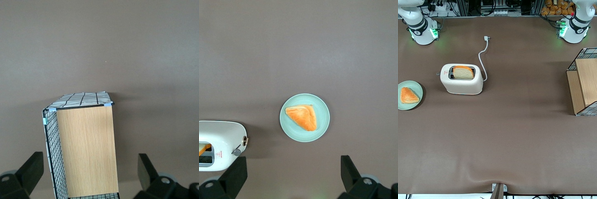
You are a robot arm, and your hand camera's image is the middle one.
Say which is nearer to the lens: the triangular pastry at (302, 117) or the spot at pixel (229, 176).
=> The spot at pixel (229, 176).
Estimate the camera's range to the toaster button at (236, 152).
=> 53.7 cm.
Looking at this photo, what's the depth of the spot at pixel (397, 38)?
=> 60.8 cm.
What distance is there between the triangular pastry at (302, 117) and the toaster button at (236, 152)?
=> 25.8 cm.
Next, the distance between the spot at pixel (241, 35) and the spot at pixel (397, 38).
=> 61.4 cm.
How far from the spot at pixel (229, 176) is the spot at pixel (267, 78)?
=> 55.8 cm.
